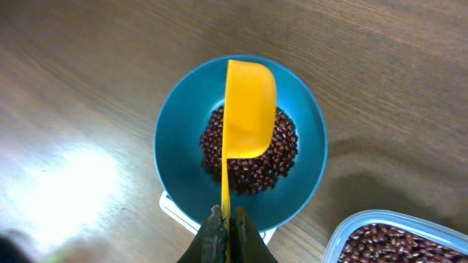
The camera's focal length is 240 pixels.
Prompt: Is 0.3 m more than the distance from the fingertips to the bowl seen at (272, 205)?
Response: yes

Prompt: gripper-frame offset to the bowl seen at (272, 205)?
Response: right 0.041 m; down 0.099 m; forward 0.117 m

